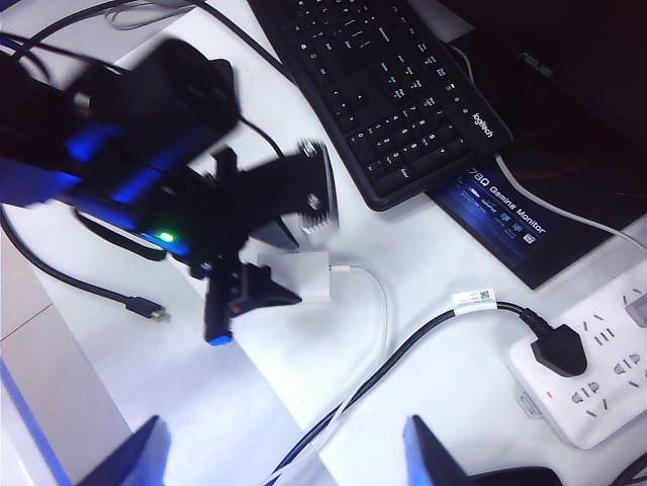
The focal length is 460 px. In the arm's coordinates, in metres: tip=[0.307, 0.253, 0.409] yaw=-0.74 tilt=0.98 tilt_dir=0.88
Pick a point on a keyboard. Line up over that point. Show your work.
Keyboard: at (393, 90)
Spot straight below the gripper: (348, 445)
Offset right in the picture ≈ 0.046 m
Offset up in the picture ≈ 0.332 m
Picture right, in the arm's axes = (cos(yaw), sin(yaw)) = (cos(-0.74), sin(-0.74)) = (0.738, -0.674)
Picture up, in the arm's axes = (-sin(yaw), cos(yaw)) = (0.674, 0.738)
Move = offset right × picture right + offset up × picture up = 0.046 × (0.738, -0.674) + 0.332 × (0.674, 0.738) = (0.258, 0.214) m
Target = tip + move = (0.307, 0.253) + (0.258, 0.214) = (0.565, 0.467) m
Length of the move = √(0.258² + 0.214²) = 0.335 m
Already lined up (within 0.02 m)? 0.335 ≥ 0.02, so no
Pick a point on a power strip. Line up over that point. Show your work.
Power strip: at (597, 375)
Spot straight below the gripper: (348, 445)
Offset right in the picture ≈ 0.197 m
Offset up in the picture ≈ 0.054 m
Picture right, in the arm's axes = (cos(yaw), sin(yaw)) = (cos(-0.74), sin(-0.74)) = (0.738, -0.674)
Picture up, in the arm's axes = (-sin(yaw), cos(yaw)) = (0.674, 0.738)
Move = offset right × picture right + offset up × picture up = 0.197 × (0.738, -0.674) + 0.054 × (0.674, 0.738) = (0.182, -0.093) m
Target = tip + move = (0.307, 0.253) + (0.182, -0.093) = (0.489, 0.160) m
Length of the move = √(0.182² + (-0.093)²) = 0.204 m
Already lined up (within 0.02 m)? 0.204 ≥ 0.02, so no
